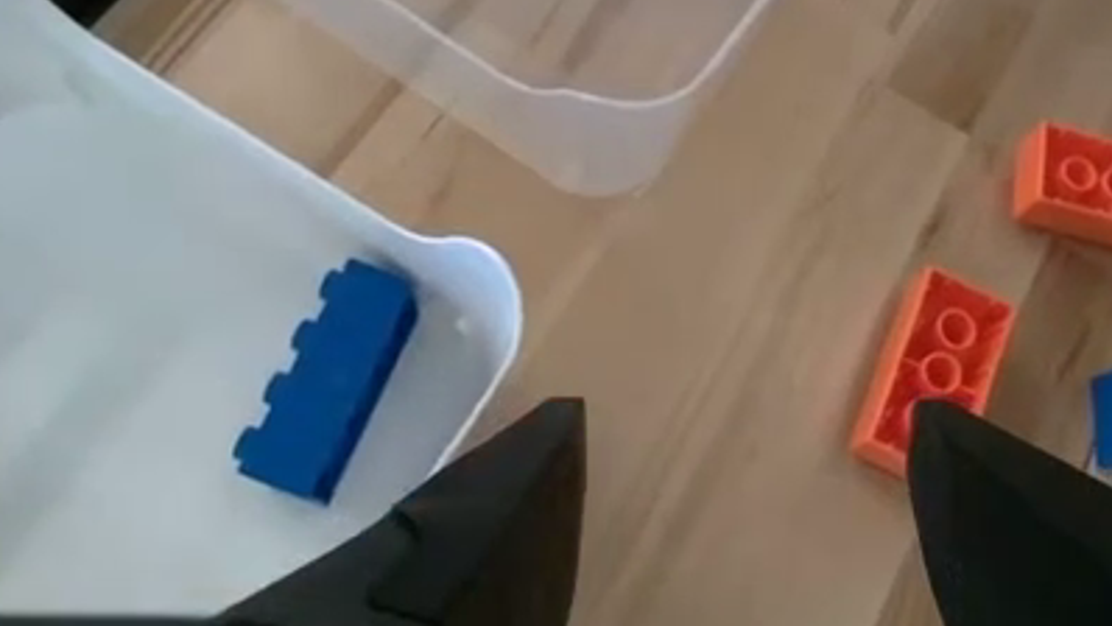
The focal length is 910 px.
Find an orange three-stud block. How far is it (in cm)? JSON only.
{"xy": [948, 325], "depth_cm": 29.8}
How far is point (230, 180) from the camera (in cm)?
27.8
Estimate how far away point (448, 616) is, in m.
0.061
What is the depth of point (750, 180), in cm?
31.9
